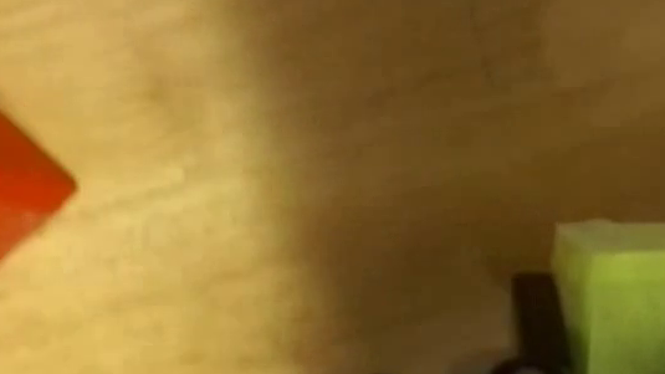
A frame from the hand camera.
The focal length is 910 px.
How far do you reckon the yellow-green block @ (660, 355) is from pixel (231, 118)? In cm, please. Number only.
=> 9.3
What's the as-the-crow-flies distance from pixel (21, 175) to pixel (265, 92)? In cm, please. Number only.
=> 4.6
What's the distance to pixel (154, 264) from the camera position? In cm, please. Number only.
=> 19.3
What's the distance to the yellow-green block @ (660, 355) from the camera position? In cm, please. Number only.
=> 14.1
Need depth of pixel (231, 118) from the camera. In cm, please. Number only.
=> 18.4
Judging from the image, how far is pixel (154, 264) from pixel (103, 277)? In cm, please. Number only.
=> 1.1
